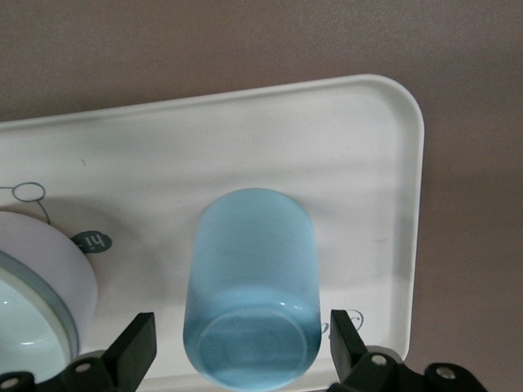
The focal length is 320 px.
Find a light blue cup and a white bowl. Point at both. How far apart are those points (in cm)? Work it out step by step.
Light blue cup: pixel (251, 288), depth ≈ 11.9 cm
White bowl: pixel (39, 304), depth ≈ 14.4 cm
Gap in the image plane ≈ 9.9 cm
Depth gap = 14.4 − 11.9 = 2.5 cm
Distance = √(gap in the image plane² + depth gap²) = √(9.9² + 2.5²) = 10.2 cm
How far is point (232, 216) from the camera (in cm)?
16.4
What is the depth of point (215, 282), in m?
0.125
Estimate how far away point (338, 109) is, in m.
0.170
